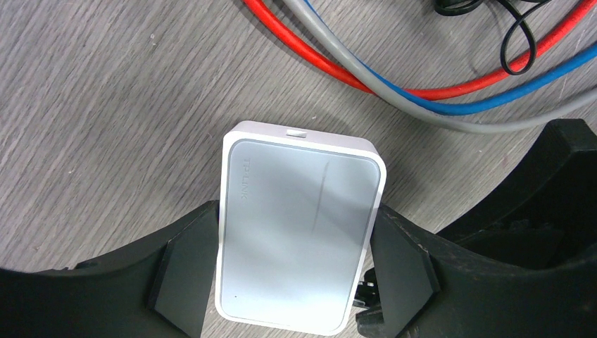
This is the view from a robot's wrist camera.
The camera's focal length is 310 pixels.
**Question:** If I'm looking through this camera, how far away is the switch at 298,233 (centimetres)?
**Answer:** 14

